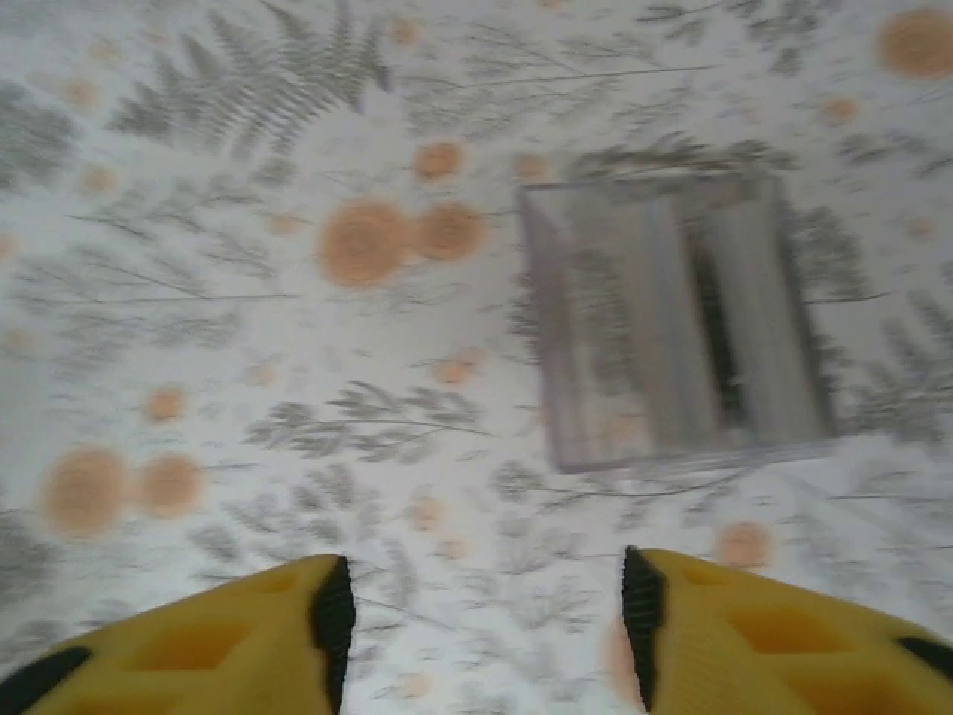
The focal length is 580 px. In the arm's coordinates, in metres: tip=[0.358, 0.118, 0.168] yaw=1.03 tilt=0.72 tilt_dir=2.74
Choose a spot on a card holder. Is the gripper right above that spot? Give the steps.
Card holder: at (676, 353)
Going straight down, the gripper lands at: (530, 543)
Error right in the image ≈ 0.067 m
Error up in the image ≈ 0.077 m
Image right, in the arm's axes = (cos(yaw), sin(yaw)) = (cos(1.03), sin(1.03)) = (0.515, 0.857)
Image up, in the arm's axes = (-sin(yaw), cos(yaw)) = (-0.857, 0.515)
Move = error right * image right + error up * image up = 0.067 * (0.515, 0.857) + 0.077 * (-0.857, 0.515) = (-0.031, 0.097) m
Goal = tip + move = (0.358, 0.118) + (-0.031, 0.097) = (0.327, 0.215) m
Distance to move = sqrt((-0.031)^2 + 0.097^2) = 0.102 m
Lined up (within 0.02 m)? 0.102 >= 0.02, so no
